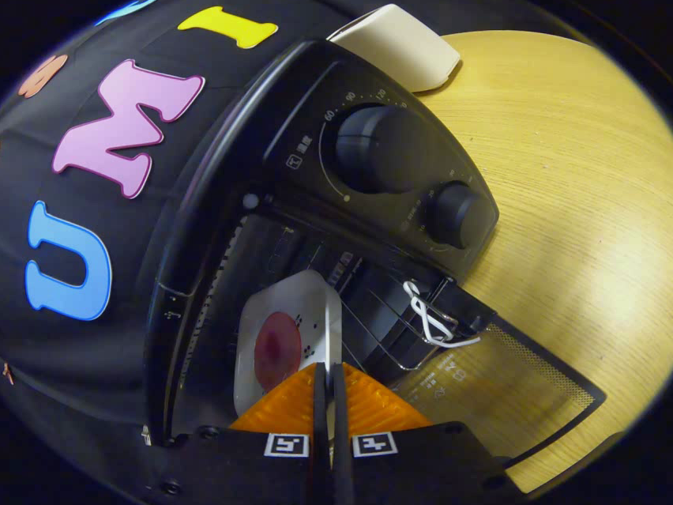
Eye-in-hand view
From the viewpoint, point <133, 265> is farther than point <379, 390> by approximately 398 mm.
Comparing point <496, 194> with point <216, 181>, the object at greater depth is point <496, 194>.
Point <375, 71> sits 77 mm from the camera.
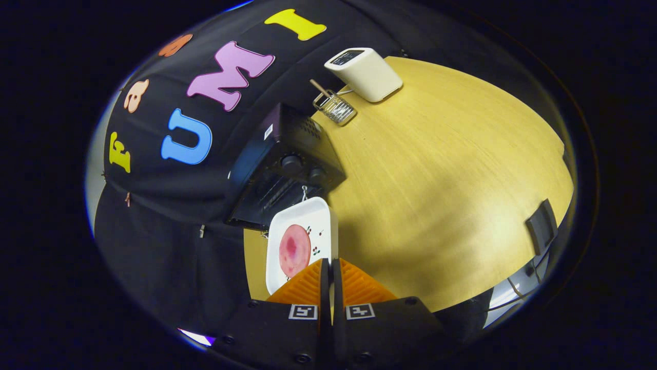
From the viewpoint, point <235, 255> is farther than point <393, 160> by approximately 508 mm.
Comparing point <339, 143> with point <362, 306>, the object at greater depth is point <339, 143>.
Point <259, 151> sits 293 mm from the camera.
